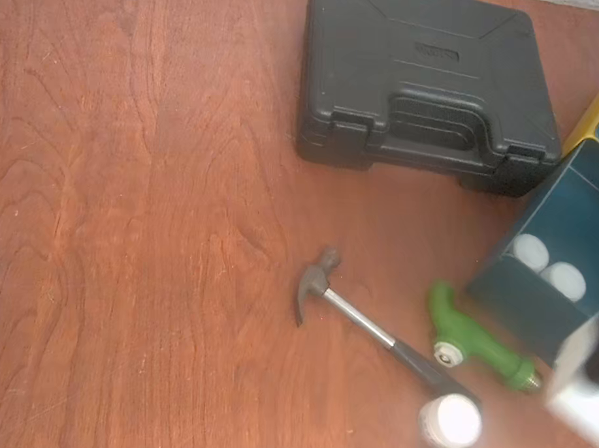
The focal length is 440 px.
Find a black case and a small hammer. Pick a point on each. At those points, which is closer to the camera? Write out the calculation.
Black case: pixel (422, 70), depth ≈ 38.8 cm
Small hammer: pixel (313, 282), depth ≈ 34.9 cm
Comparison: 34.9 < 38.8
Closer: small hammer
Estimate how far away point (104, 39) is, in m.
0.430
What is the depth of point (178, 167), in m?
0.387
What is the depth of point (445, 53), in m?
0.401
